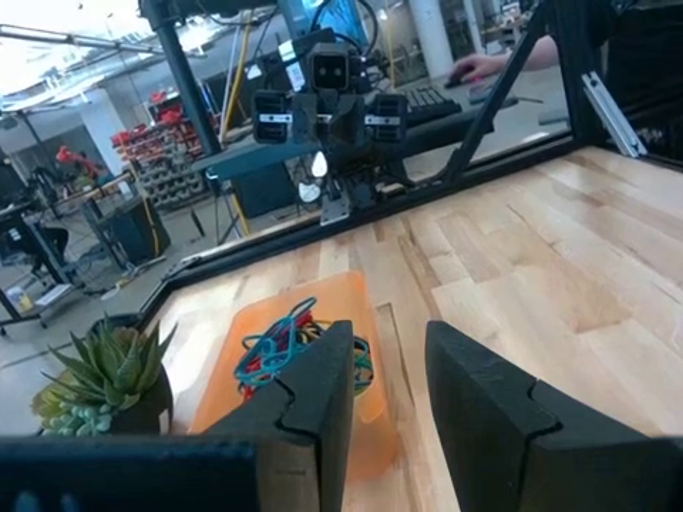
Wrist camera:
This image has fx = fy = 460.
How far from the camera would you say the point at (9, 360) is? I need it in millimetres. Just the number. 2497
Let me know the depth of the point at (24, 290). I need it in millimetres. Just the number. 3266
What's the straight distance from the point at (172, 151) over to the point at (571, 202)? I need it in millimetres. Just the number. 3501
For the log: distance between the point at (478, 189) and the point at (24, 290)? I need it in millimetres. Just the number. 3684
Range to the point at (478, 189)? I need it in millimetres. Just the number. 474
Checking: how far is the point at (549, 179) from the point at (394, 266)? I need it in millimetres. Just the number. 172
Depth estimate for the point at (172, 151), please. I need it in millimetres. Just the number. 3482
